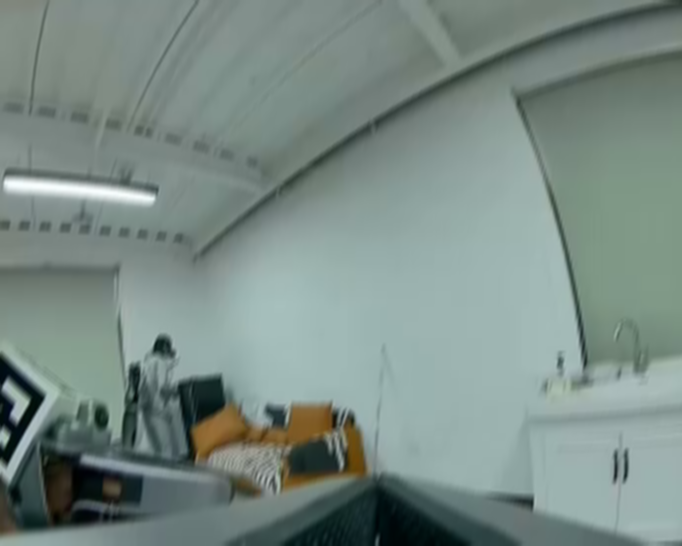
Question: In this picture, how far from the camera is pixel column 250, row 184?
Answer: Roughly 2.75m.

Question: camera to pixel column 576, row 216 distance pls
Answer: 1.39m or so.

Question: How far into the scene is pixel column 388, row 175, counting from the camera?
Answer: That's 2.11m.

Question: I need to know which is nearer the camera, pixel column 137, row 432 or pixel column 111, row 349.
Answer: Should be pixel column 137, row 432.

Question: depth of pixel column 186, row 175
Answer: Around 2.72m.

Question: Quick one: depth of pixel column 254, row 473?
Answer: 1.79m or so.

